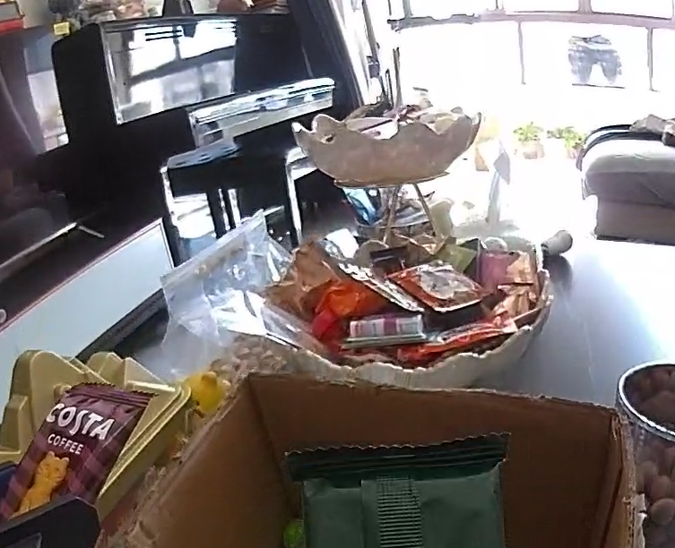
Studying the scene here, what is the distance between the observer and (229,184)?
2.119 meters

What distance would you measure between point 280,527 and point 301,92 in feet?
6.915

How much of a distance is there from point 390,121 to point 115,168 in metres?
1.462

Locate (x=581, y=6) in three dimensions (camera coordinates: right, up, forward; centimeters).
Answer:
(162.0, 206.7, 342.6)

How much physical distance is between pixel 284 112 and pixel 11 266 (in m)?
1.140

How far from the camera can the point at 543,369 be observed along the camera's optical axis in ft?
1.852

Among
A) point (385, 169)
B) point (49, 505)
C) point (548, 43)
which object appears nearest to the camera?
point (49, 505)

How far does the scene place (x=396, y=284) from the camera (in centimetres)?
55.5

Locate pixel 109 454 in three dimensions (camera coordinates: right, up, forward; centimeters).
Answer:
(-6.8, -4.8, 14.6)

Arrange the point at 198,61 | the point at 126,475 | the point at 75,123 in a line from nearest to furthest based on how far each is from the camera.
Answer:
the point at 126,475, the point at 75,123, the point at 198,61

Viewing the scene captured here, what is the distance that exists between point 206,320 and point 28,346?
0.954 metres

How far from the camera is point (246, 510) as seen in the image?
1.097ft

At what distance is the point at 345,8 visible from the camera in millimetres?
2523

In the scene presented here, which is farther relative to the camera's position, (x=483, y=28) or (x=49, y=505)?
(x=483, y=28)

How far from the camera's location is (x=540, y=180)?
327.7 centimetres

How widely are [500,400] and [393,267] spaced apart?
1.071 feet

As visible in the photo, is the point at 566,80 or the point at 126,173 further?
the point at 566,80

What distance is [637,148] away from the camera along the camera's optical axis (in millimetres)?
1649

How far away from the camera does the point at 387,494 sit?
10.7 cm

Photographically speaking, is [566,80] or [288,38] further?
[566,80]

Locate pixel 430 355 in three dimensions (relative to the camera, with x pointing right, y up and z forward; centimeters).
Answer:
(7.7, -6.6, 44.9)

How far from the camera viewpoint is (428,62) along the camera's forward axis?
3.993 m

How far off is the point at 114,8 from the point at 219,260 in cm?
173.9
